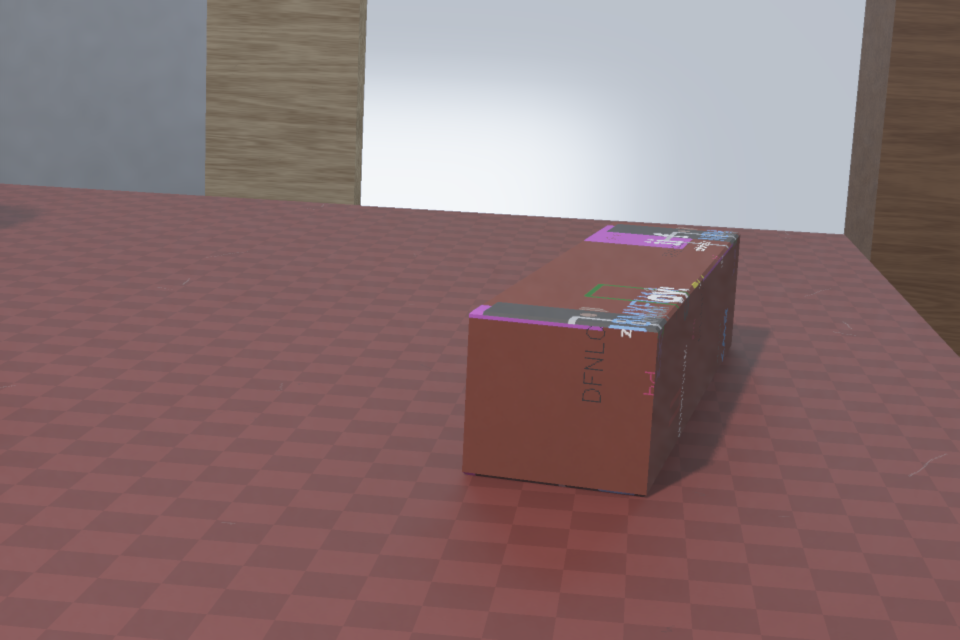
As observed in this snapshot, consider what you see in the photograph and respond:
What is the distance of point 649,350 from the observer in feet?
1.16

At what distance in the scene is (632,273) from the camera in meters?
0.43

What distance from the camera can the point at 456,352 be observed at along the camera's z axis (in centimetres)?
50.6

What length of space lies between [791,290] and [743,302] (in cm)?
4.4

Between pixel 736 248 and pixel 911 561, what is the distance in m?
0.21

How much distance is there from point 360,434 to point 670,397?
0.08m

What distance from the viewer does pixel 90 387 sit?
0.44m

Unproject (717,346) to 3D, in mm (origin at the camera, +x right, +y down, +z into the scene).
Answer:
(77, 9, 488)

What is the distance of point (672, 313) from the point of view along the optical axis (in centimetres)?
37.5

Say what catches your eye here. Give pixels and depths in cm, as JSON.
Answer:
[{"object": "box", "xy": [599, 358], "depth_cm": 35.7}]

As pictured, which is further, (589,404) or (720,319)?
(720,319)

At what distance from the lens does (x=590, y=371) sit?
0.36 meters

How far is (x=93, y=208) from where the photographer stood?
2.660 ft

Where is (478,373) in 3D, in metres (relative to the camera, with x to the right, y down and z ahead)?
(0.000, 0.013, 0.365)

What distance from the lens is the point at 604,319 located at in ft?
1.18

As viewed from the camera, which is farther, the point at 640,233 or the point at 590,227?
the point at 590,227

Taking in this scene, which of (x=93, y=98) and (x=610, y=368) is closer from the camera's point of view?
(x=610, y=368)

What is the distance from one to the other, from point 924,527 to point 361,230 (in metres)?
0.47
